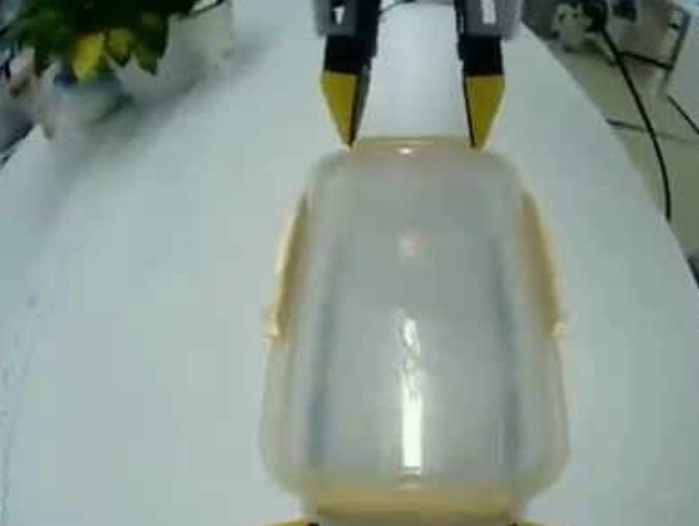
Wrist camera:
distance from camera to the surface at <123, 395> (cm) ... 22
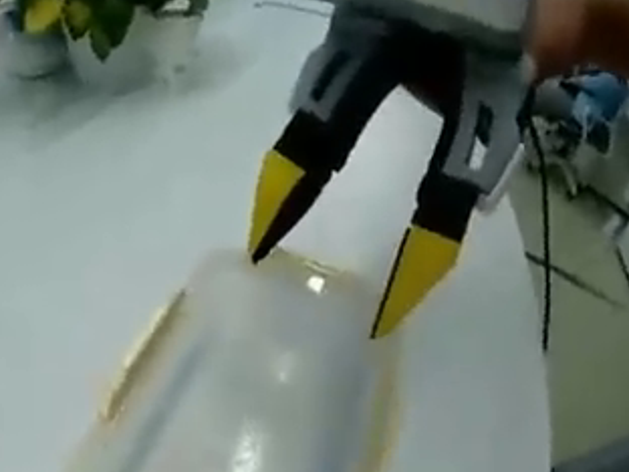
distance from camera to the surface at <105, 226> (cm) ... 32
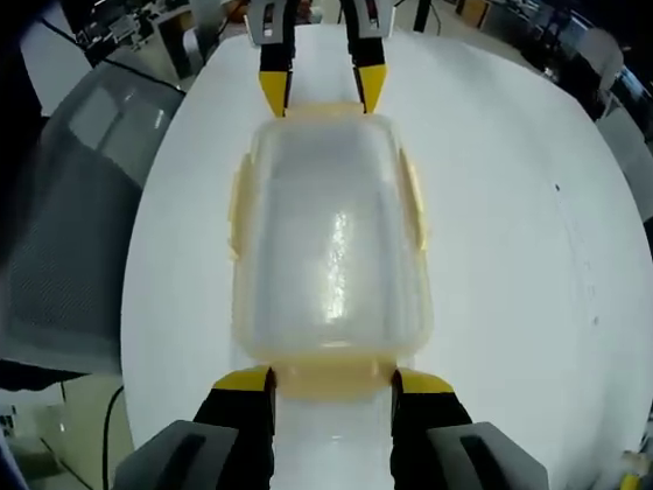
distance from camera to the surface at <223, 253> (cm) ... 21
